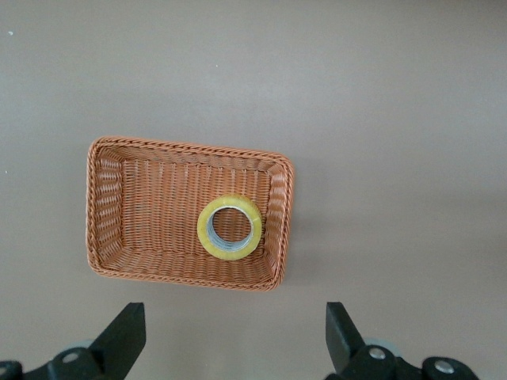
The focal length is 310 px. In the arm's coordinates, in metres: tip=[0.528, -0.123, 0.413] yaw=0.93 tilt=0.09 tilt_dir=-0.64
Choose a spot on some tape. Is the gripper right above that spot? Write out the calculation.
Tape: at (224, 249)
Where the gripper would land: (250, 188)
Gap right in the image ≈ -0.046 m
Gap up in the image ≈ -0.098 m
Image right, in the arm's axes = (cos(yaw), sin(yaw)) = (cos(0.93), sin(0.93)) = (0.598, 0.802)
Image up, in the arm's axes = (-sin(yaw), cos(yaw)) = (-0.802, 0.598)
Move = gap right · image right + gap up · image up = -0.046 · (0.598, 0.802) + (-0.098) · (-0.802, 0.598) = (0.051, -0.095) m
Target = tip + move = (0.528, -0.123) + (0.051, -0.095) = (0.579, -0.218) m
Distance to move = √(0.051² + (-0.095)²) = 0.108 m
Lined up (within 0.02 m)? 0.108 ≥ 0.02, so no
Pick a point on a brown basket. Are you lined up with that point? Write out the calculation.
Brown basket: at (150, 188)
Where the gripper would land: (250, 188)
Gap right in the image ≈ -0.184 m
Gap up in the image ≈ 0.005 m
Image right, in the arm's axes = (cos(yaw), sin(yaw)) = (cos(0.93), sin(0.93)) = (0.598, 0.802)
Image up, in the arm's axes = (-sin(yaw), cos(yaw)) = (-0.802, 0.598)
Move = gap right · image right + gap up · image up = -0.184 · (0.598, 0.802) + 0.005 · (-0.802, 0.598) = (-0.114, -0.145) m
Target = tip + move = (0.528, -0.123) + (-0.114, -0.145) = (0.414, -0.268) m
Distance to move = √((-0.114)² + (-0.145)²) = 0.184 m
Lined up (within 0.02 m)? 0.184 ≥ 0.02, so no
